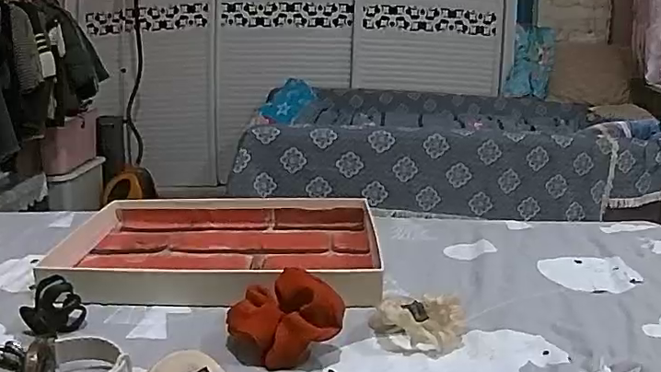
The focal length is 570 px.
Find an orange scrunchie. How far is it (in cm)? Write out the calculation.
Position in the image: (289, 316)
Opposite edges: (249, 344), (326, 283)
Size in the image = sqrt((326 - 249)**2 + (344 - 283)**2) = 98 px
True size ~ 6.9 cm
Depth = focal length * true size / size in the image = 570 * 6.9 / 98 = 40.1 cm
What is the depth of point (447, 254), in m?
0.625
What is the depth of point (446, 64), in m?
3.712
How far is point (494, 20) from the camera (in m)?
3.631
